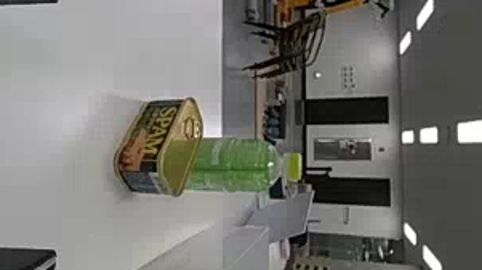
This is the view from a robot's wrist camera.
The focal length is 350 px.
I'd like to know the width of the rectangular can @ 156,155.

71 millimeters.

